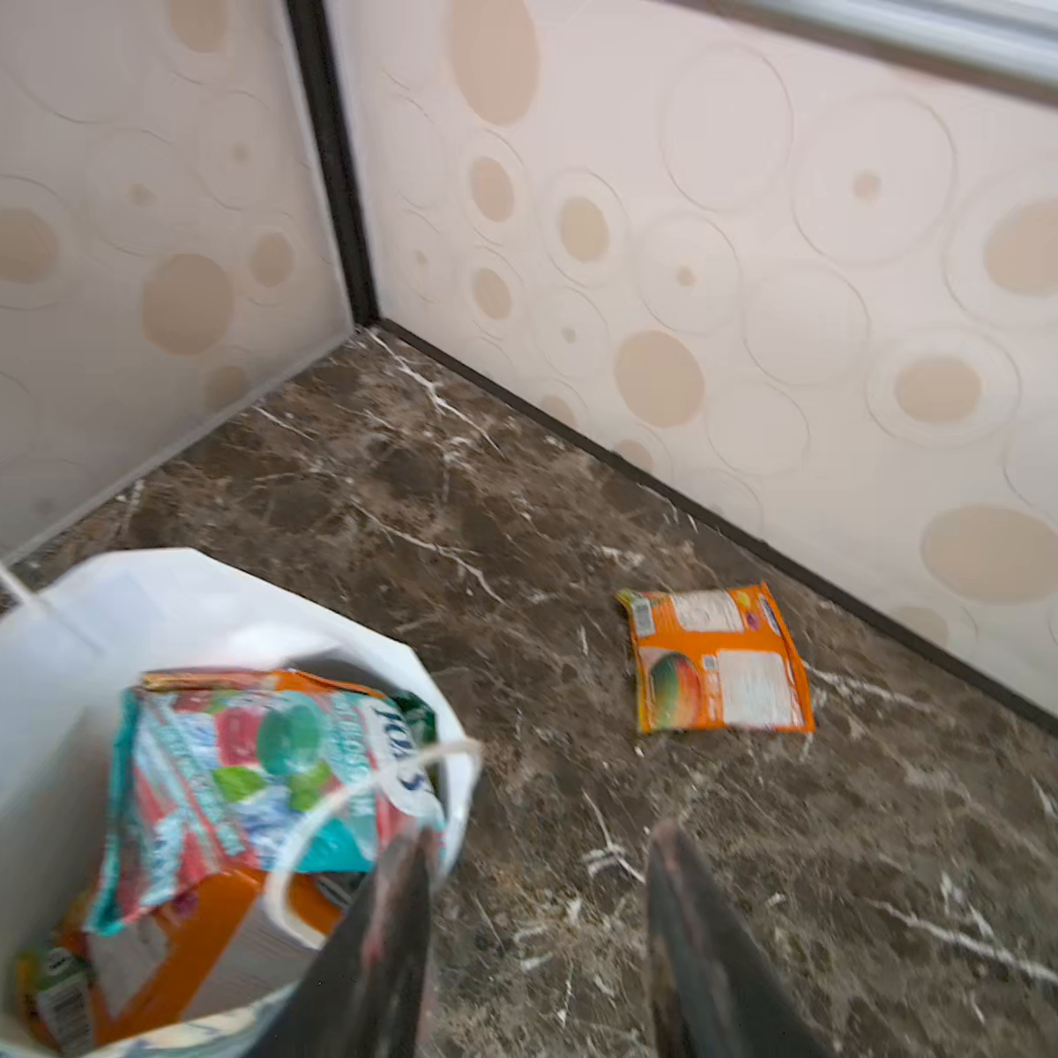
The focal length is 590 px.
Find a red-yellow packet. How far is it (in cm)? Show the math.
Pixel: (722, 674)
Edges: (637, 666), (798, 657)
Span in the image = sqrt((798 - 637)^2 + (666 - 657)^2) = 161 px
True span: about 14.7 cm
Distance from the camera = focal length * true span / span in the image = 590 * 14.7 / 161 = 53.9 cm
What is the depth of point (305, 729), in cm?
30.1
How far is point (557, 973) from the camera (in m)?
0.408
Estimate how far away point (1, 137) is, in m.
0.466
